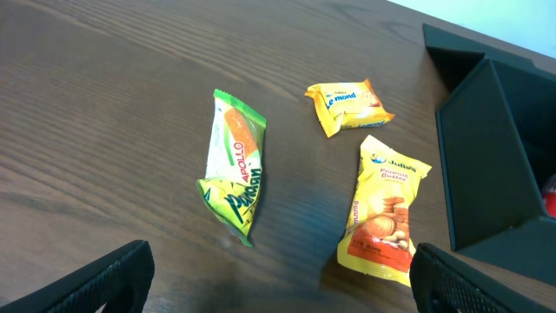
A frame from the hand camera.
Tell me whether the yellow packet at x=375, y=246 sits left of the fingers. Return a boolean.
false
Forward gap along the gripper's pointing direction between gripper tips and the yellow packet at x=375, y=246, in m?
Still 0.080 meters.
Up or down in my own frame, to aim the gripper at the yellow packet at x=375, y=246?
Move down.
